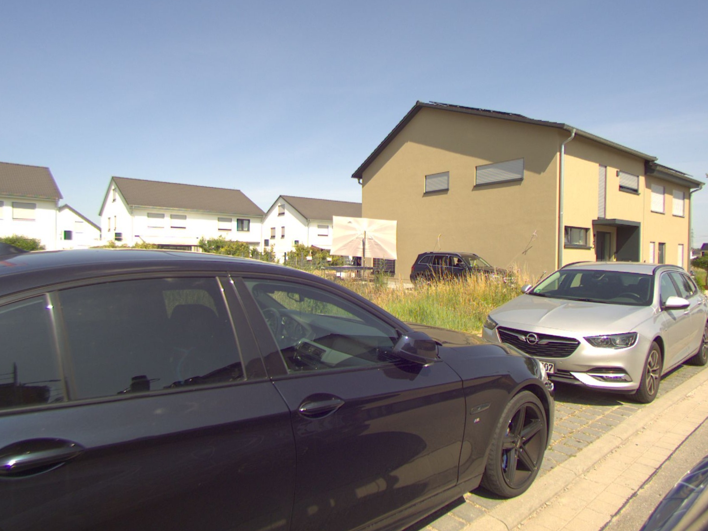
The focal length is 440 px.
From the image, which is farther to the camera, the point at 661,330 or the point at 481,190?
the point at 481,190

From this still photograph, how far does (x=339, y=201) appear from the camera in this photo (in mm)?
62287

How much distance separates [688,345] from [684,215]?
24.3m

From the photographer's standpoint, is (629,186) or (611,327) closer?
(611,327)

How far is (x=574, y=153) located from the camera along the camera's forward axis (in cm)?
1769

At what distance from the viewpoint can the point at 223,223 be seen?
46023mm

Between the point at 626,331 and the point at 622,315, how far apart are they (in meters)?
0.19

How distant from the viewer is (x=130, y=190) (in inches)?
1685

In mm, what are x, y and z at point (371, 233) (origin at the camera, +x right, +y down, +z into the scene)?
(859, -1506, 21832)

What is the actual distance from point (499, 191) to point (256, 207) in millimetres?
35098

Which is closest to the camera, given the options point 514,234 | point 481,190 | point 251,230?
point 514,234

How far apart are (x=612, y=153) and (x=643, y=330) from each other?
18.0 metres

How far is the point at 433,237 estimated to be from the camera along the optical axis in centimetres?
2183

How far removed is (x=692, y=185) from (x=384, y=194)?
1793 centimetres

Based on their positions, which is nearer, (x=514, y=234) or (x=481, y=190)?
(x=514, y=234)

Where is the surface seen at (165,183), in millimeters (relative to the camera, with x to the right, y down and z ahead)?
(-20600, -8590, 47712)

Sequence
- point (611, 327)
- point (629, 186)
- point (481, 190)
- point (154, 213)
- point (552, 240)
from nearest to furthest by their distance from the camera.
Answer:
1. point (611, 327)
2. point (552, 240)
3. point (481, 190)
4. point (629, 186)
5. point (154, 213)

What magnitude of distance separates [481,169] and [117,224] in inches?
1481

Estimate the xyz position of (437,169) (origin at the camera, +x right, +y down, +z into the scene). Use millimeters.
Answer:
(4010, -4439, 21537)

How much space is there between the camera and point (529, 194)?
17.9m

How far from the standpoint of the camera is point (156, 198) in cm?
4289

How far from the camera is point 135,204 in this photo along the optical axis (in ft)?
131

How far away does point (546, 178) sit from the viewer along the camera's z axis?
17406mm
